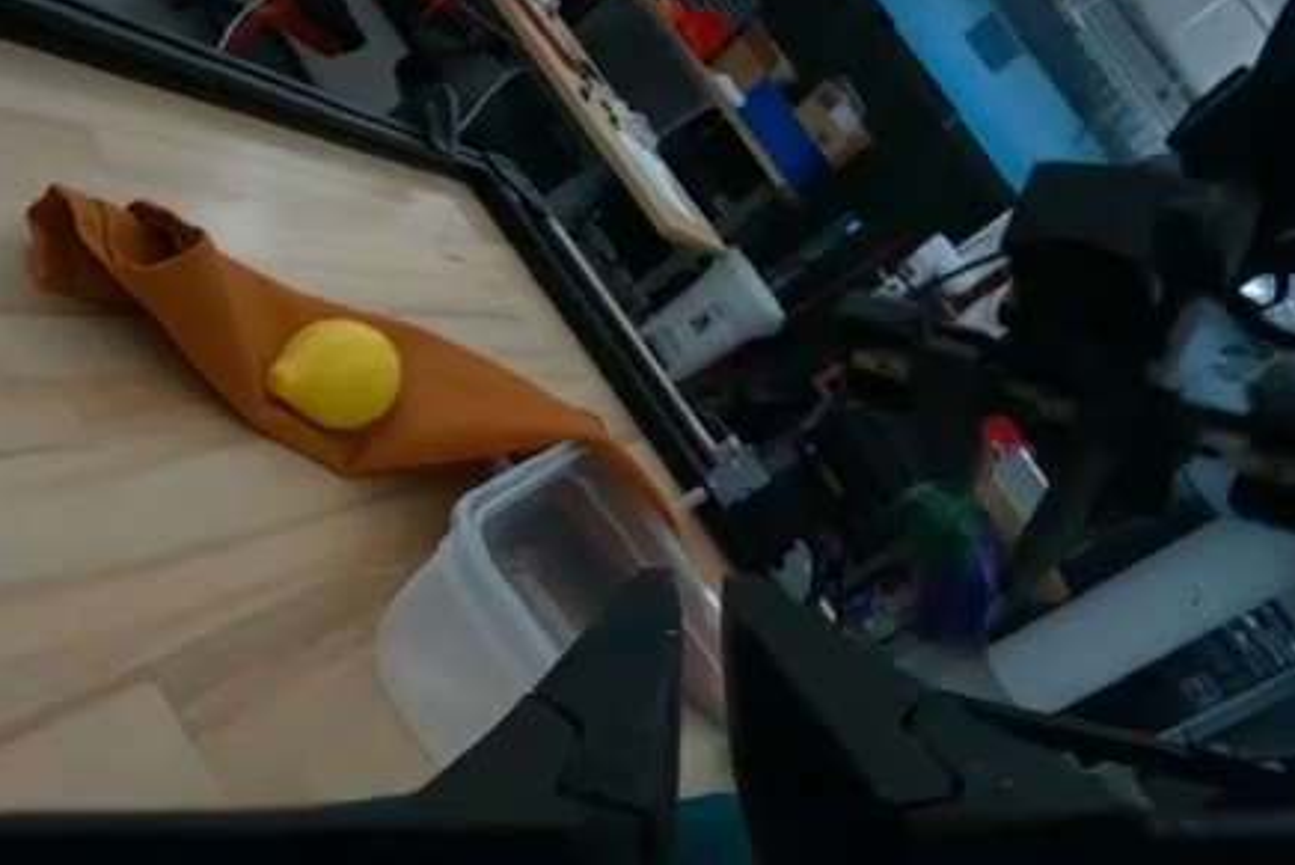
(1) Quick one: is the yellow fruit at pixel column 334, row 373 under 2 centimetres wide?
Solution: Nope
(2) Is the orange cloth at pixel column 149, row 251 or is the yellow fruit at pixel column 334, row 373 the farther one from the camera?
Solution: The yellow fruit
